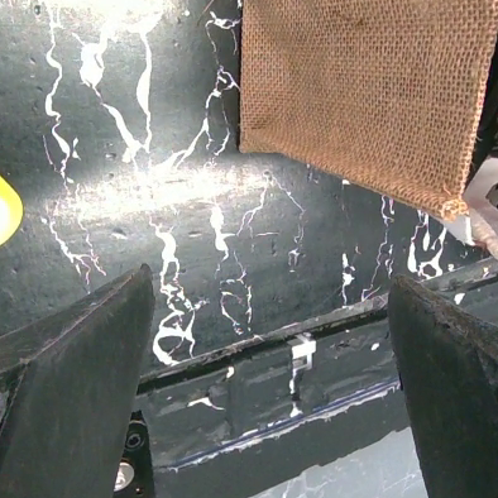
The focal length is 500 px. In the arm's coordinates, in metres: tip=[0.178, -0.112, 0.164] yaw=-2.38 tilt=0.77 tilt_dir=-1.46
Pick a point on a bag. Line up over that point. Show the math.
Bag: at (372, 49)
Going straight down, the gripper lands at: (135, 185)
Gap right in the picture ≈ 0.073 m
Gap up in the picture ≈ 0.069 m
Picture right, in the arm's axes = (cos(yaw), sin(yaw)) = (cos(-2.38), sin(-2.38)) = (-0.724, -0.690)
Picture up, in the arm's axes = (-sin(yaw), cos(yaw)) = (0.690, -0.724)
Move = gap right × picture right + gap up × picture up = 0.073 × (-0.724, -0.690) + 0.069 × (0.690, -0.724) = (-0.005, -0.100) m
Target = tip + move = (0.178, -0.112) + (-0.005, -0.100) = (0.173, -0.212) m
Distance to move = √((-0.005)² + (-0.100)²) = 0.100 m
Lined up before moving (within 0.02 m)? 0.100 ≥ 0.02, so no
